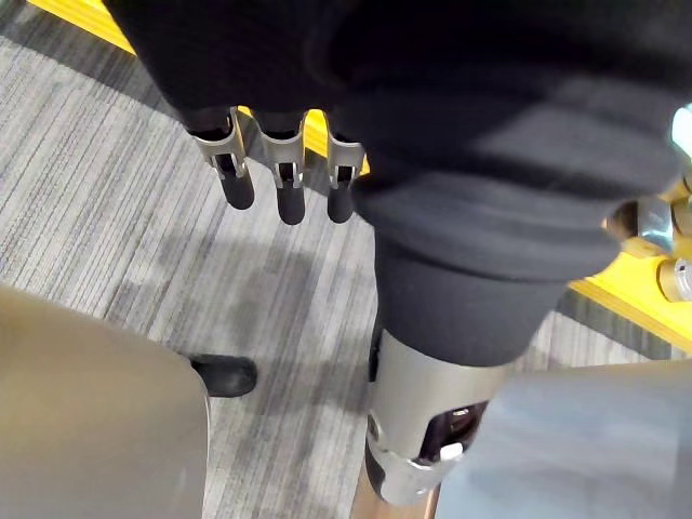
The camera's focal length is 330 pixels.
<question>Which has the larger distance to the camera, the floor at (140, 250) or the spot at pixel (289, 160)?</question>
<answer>floor at (140, 250)</answer>
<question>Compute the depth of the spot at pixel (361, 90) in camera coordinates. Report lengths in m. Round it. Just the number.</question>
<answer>0.06</answer>
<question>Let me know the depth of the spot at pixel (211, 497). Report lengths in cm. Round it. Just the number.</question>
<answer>51</answer>
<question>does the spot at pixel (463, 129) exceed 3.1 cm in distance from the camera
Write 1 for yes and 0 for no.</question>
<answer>1</answer>
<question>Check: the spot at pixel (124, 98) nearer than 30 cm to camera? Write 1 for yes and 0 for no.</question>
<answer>0</answer>
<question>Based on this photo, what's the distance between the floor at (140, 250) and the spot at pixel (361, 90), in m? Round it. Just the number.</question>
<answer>0.59</answer>
